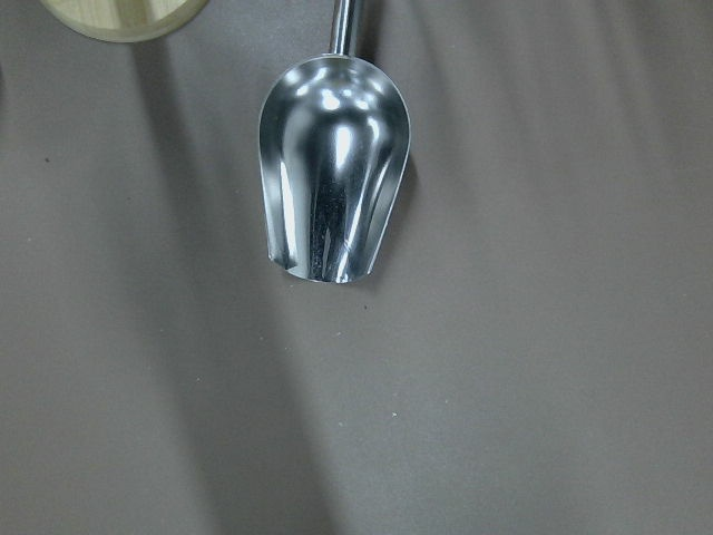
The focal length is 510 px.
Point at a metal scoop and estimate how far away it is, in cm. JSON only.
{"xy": [335, 130], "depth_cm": 32.7}
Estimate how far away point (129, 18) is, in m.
0.358
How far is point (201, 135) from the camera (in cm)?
36.5
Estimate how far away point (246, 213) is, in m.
0.365
